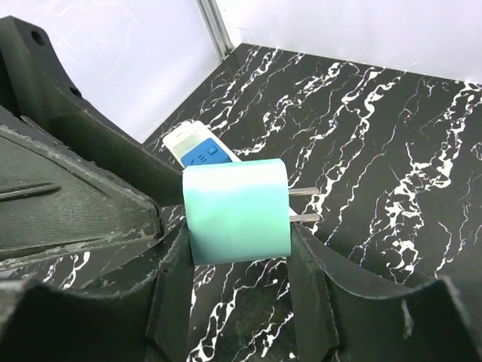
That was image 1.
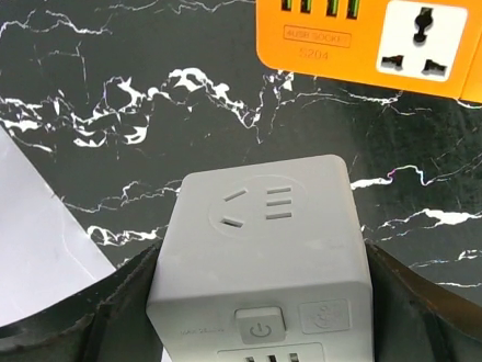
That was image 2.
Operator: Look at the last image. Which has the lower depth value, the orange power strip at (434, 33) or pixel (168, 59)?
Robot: the orange power strip at (434, 33)
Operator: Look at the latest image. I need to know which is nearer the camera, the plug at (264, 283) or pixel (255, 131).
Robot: the plug at (264, 283)
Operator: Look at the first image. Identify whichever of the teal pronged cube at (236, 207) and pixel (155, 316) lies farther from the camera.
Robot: the teal pronged cube at (236, 207)
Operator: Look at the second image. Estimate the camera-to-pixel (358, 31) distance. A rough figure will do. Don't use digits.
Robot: one hundred ninety-seven millimetres
